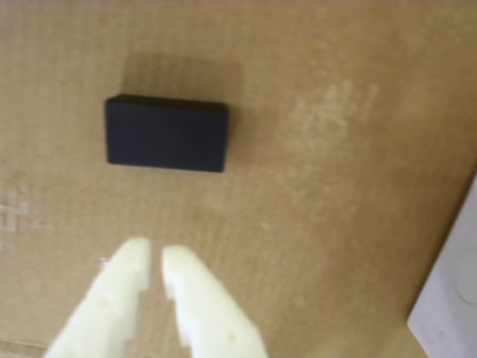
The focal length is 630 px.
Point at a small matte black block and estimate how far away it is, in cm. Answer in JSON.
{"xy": [151, 130], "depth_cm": 17.7}
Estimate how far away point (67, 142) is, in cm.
19.6
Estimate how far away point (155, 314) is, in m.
0.23
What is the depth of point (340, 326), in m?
0.23
